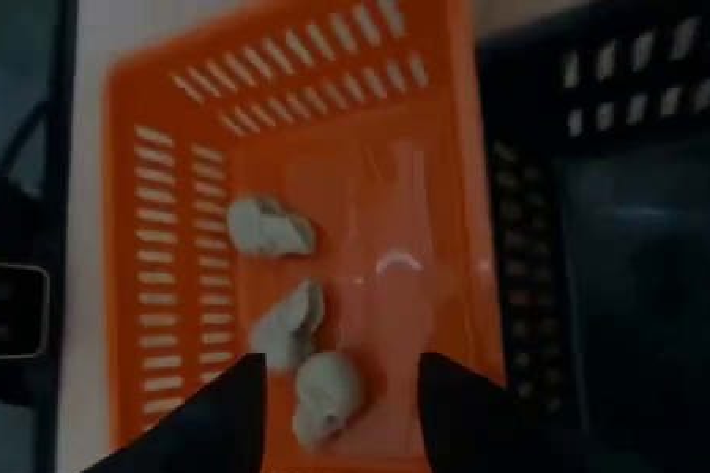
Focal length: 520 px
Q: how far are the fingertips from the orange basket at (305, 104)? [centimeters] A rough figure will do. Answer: 11 cm
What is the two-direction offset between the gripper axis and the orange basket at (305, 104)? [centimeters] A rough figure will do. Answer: left: 1 cm, then up: 5 cm
